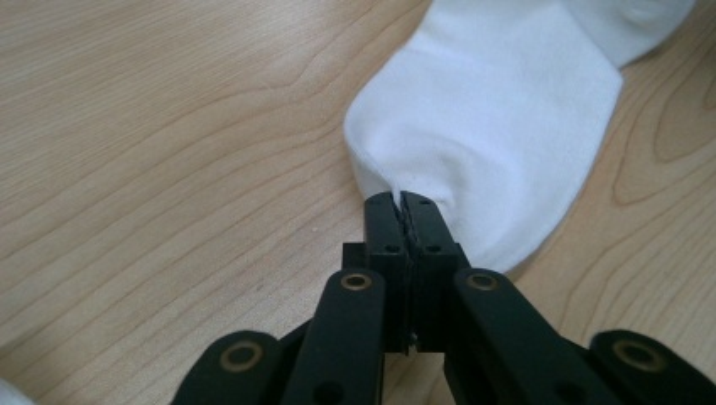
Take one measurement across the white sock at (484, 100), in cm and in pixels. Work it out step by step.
Actual span ≈ 7.7 cm
Opposite edges: (399, 52), (591, 160)
Span in pixels = √((591 - 399)² + (160 - 52)²) = 220 px
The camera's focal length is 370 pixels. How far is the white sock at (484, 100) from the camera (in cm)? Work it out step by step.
Distance = focal length × actual span / span in pixels = 370 × 7.7 / 220 = 12.9 cm
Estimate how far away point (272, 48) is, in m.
0.15
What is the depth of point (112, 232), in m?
0.12
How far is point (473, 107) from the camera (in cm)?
12.4
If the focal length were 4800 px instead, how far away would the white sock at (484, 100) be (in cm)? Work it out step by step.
Distance = focal length × actual span / span in pixels = 4800 × 7.7 / 220 = 168.0 cm
